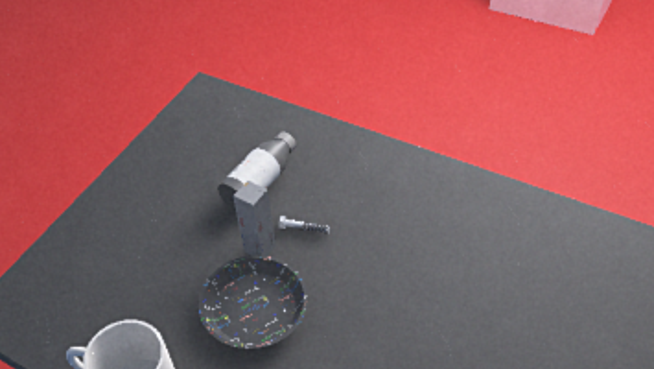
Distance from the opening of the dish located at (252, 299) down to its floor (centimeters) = 1.7
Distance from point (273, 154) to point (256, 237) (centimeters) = 14.6
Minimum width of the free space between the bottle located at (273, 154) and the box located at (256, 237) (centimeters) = 3.6
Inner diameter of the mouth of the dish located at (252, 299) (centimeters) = 12.3
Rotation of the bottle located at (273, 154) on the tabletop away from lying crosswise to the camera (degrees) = 56
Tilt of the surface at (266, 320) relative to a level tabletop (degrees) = 0
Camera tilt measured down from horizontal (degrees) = 48
